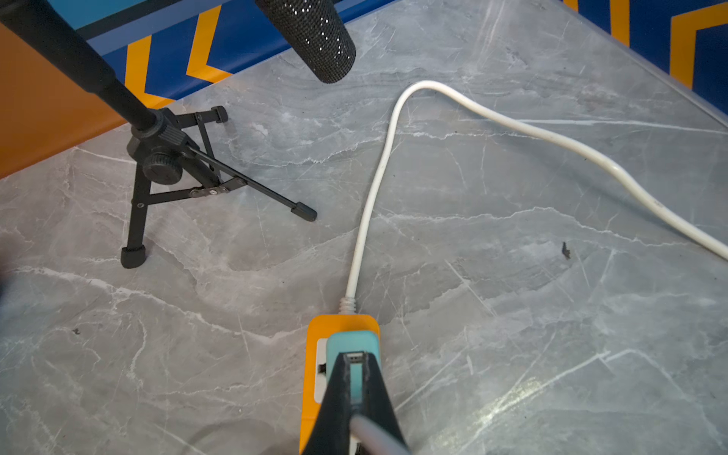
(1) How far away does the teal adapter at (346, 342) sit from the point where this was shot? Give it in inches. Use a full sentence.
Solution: From the lens, the teal adapter at (346, 342) is about 4.9 in away.
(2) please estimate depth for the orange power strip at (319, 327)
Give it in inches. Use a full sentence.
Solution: The orange power strip at (319, 327) sits 6.7 in from the camera.
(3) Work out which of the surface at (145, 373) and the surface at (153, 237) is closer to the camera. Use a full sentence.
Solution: When the surface at (145, 373) and the surface at (153, 237) are compared by distance to the camera, the closer is the surface at (145, 373).
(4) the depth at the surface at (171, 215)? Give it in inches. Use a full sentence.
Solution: Measured from the camera, the surface at (171, 215) is 9.9 in away.
